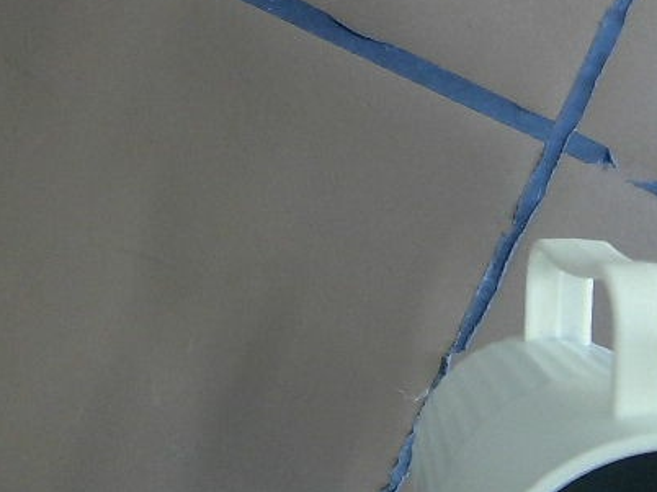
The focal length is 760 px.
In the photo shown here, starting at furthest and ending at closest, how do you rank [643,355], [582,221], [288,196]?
1. [582,221]
2. [288,196]
3. [643,355]

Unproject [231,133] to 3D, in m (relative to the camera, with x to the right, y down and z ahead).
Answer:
(-0.039, -0.045, 0.303)

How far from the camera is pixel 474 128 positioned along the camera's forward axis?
317mm

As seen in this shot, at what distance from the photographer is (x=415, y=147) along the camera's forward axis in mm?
315

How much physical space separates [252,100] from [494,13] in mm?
105

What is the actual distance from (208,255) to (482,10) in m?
0.151

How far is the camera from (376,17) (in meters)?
0.302

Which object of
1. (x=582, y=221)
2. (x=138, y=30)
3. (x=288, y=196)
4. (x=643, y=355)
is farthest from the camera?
(x=582, y=221)

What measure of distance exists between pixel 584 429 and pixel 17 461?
0.801 feet

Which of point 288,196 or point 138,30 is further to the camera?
point 288,196

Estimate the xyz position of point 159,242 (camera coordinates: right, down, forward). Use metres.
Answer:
(-0.068, -0.001, 0.308)

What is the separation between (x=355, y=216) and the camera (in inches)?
12.49

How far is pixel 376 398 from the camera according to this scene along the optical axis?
335mm

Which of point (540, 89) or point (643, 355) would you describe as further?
point (540, 89)

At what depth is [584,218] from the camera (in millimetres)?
332

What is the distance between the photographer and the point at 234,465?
33.2 cm

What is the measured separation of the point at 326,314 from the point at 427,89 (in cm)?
10.4

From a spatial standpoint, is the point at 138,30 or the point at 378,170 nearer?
the point at 138,30

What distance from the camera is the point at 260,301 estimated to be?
0.319 meters

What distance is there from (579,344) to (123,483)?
199mm

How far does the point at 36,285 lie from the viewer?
30.4 centimetres

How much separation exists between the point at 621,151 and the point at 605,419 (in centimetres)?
19.5

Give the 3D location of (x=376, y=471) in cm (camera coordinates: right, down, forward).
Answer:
(2.1, 10.0, 34.3)
